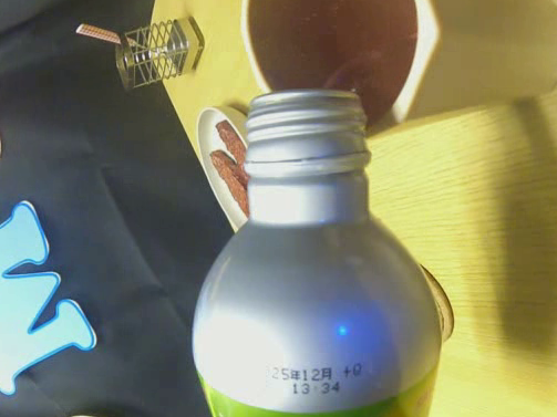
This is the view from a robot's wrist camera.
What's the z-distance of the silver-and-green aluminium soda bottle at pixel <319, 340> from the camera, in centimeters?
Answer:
Its depth is about 7 centimeters.
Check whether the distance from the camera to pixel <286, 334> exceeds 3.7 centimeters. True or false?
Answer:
True.
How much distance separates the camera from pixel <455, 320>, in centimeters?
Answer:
It's 27 centimeters away.
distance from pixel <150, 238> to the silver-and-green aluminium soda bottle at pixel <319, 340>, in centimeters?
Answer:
Around 62 centimeters.
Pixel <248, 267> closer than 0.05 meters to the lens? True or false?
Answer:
False.
